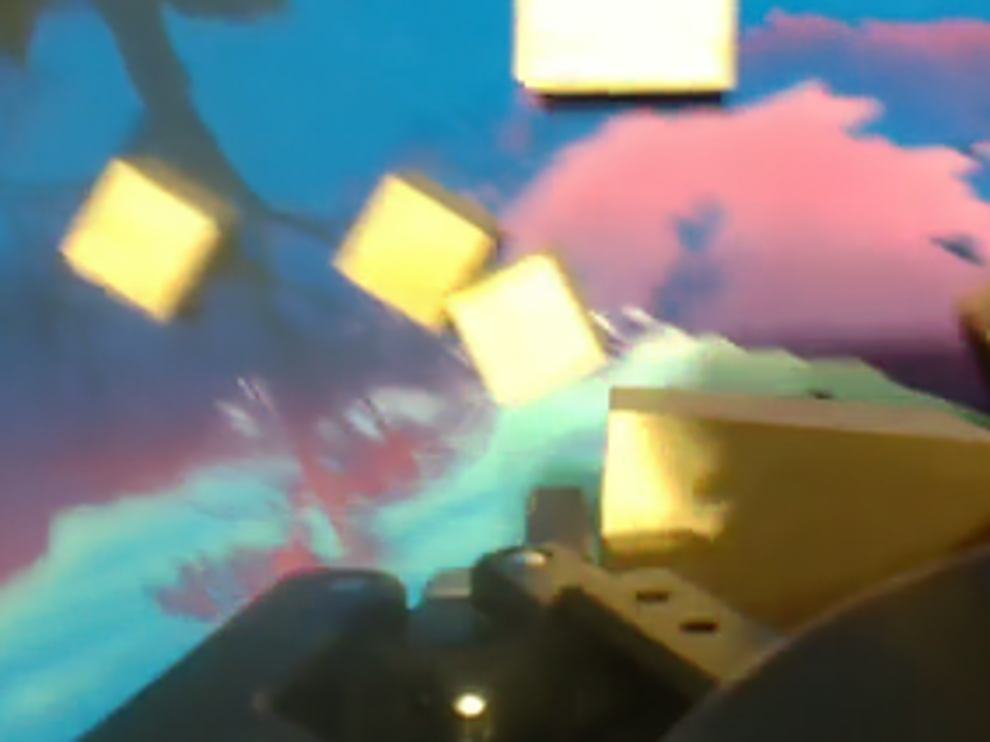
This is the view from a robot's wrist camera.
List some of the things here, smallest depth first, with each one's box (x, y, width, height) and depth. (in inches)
small wooden cube: [448, 256, 157, 150]; 15.9 in
small wooden cube: [63, 161, 168, 161]; 16.2 in

